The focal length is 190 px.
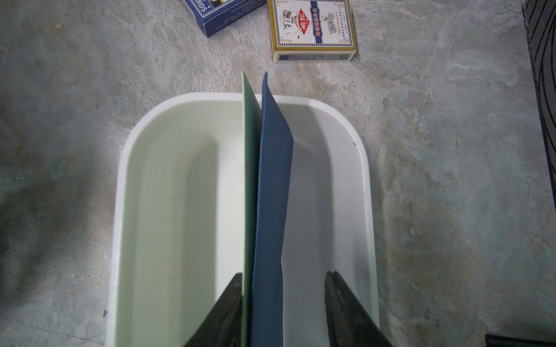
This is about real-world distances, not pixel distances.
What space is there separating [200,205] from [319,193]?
0.381ft

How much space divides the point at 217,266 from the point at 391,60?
28.2 centimetres

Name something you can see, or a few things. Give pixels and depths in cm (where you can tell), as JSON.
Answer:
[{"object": "green envelope", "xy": [252, 180]}, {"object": "white box", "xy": [365, 180], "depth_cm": 14.6}]

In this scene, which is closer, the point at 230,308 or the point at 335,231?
the point at 230,308

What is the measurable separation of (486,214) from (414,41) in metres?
0.211

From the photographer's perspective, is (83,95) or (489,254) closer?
(83,95)

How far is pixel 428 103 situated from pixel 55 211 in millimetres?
387

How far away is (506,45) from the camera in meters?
0.256

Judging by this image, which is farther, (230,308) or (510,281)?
(510,281)

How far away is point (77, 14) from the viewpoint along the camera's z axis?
18.4cm

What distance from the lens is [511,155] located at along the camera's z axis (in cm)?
24.1

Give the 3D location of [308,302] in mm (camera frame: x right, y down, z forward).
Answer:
(24, 120, 191)

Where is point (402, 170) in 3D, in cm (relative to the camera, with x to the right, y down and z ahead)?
(13.4, -0.2, 21.8)

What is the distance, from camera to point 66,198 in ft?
0.550

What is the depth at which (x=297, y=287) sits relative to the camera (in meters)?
0.190

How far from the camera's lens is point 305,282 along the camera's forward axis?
0.629ft

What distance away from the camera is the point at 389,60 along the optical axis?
0.229 m

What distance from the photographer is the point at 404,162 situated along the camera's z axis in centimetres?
22.0
